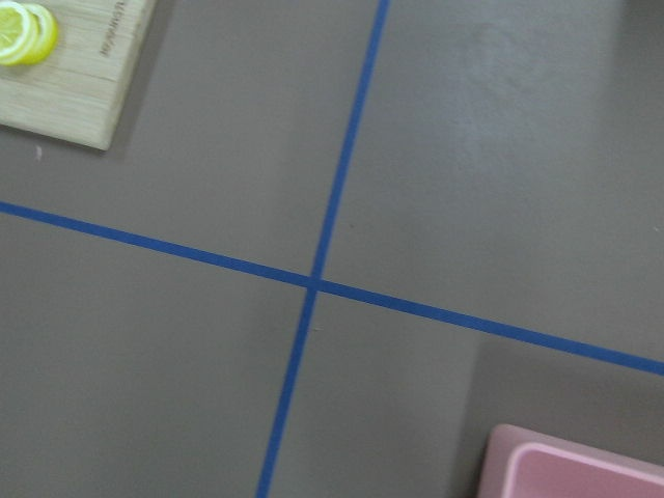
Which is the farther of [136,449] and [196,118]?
[196,118]

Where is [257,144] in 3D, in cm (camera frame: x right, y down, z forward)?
(-7.1, -9.7, 45.2)

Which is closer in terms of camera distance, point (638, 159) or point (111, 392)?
point (638, 159)

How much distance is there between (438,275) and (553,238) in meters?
0.100

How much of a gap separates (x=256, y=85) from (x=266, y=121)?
0.126 feet

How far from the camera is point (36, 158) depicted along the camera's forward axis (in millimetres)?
483

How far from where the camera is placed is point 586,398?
38.1 cm

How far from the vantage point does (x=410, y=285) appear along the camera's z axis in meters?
0.414

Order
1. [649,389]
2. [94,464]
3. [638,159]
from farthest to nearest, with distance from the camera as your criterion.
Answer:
[94,464], [638,159], [649,389]

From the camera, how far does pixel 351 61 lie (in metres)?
0.452

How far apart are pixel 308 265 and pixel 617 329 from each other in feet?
0.852

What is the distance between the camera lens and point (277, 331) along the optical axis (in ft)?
1.391

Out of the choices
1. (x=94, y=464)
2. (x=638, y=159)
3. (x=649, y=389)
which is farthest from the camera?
(x=94, y=464)

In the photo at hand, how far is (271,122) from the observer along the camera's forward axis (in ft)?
1.489

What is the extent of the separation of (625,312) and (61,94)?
0.550 m

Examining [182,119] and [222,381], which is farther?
[182,119]

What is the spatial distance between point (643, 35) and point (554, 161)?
0.138m

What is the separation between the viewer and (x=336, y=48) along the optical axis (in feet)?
1.497

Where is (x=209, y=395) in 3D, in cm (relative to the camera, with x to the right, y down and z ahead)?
(-11.0, 13.1, 42.4)

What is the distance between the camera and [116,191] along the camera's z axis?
46.5 centimetres

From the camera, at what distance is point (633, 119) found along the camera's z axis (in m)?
0.408

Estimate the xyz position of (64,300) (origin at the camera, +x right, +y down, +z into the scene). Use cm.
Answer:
(-25.6, 5.0, 45.7)

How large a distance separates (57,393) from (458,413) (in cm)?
36.2
